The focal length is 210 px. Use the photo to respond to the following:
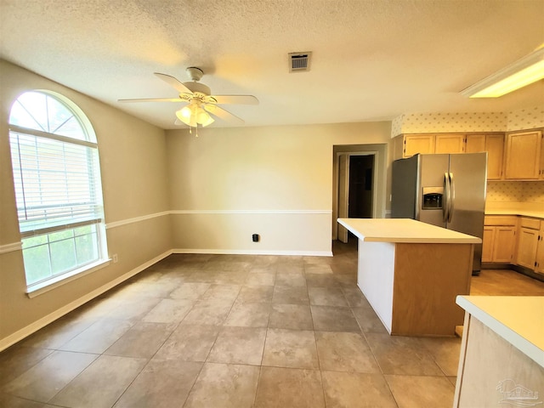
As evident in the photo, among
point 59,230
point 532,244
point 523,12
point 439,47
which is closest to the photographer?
point 523,12

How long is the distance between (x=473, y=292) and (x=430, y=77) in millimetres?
2635

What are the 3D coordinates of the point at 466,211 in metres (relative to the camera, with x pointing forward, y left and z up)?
(2.96, -2.77, -0.10)

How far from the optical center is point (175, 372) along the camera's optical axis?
5.05 feet

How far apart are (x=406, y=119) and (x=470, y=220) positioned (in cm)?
176

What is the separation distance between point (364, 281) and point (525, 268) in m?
2.64

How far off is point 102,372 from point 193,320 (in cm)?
74

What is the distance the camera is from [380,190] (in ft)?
13.1

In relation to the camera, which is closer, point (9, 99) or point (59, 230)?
point (9, 99)

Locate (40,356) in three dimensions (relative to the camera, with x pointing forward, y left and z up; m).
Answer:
(1.69, 1.89, -1.24)

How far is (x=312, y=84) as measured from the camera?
2.29 metres

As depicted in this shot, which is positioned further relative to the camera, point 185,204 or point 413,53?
point 185,204

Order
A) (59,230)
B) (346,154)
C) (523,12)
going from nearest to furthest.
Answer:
(523,12) → (59,230) → (346,154)

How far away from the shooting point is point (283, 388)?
55.5 inches

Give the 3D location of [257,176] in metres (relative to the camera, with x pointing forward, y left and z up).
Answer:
(4.04, 0.29, 0.54)

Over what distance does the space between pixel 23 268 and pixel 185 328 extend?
160cm

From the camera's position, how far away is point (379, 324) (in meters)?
2.04

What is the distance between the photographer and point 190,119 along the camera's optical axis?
204 centimetres

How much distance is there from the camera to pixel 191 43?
63.9 inches

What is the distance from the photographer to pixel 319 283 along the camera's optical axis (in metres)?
2.91

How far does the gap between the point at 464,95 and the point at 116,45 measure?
3.71m

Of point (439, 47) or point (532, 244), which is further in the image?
point (532, 244)

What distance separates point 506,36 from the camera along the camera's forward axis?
1564mm
